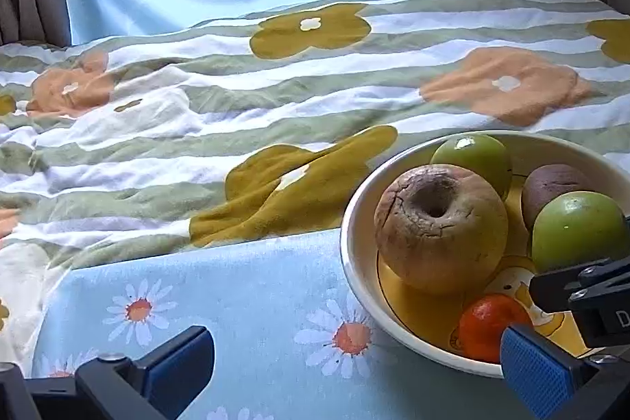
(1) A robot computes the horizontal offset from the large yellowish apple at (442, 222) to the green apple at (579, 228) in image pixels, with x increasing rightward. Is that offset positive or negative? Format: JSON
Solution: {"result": "positive"}
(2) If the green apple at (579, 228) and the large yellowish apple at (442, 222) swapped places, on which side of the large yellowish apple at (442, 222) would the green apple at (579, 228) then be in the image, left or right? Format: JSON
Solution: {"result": "left"}
